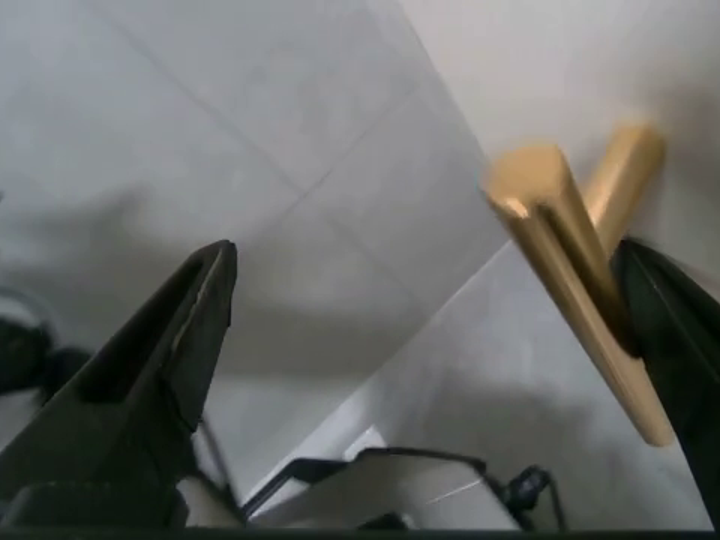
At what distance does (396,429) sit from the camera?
2.828ft

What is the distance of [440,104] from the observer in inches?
25.77

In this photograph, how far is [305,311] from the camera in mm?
788

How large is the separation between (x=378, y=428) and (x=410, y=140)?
0.51 meters

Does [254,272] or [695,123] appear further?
[254,272]

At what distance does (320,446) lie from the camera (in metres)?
0.97

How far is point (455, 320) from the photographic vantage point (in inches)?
34.56

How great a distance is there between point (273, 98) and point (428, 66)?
7.78 inches

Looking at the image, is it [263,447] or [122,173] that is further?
[263,447]

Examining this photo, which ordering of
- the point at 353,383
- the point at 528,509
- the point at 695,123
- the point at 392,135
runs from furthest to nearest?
1. the point at 353,383
2. the point at 392,135
3. the point at 528,509
4. the point at 695,123

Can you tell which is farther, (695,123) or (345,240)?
(345,240)

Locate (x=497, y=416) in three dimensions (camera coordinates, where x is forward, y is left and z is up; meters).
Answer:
(0.758, -0.214, -0.228)

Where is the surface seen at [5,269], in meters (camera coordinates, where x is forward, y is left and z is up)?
(0.586, 0.405, 0.001)

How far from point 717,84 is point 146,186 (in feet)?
1.79

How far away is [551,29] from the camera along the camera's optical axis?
12.92 inches

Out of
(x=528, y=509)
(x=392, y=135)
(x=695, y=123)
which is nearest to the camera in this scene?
(x=695, y=123)

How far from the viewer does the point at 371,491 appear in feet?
1.87

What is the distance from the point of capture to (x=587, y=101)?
0.36 meters

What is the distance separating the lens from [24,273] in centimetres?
59.6

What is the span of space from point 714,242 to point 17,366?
1.916 feet

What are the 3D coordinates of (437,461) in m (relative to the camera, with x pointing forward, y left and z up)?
(0.546, -0.086, -0.213)

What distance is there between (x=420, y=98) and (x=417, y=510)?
49.7cm

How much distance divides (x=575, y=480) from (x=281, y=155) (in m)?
0.58
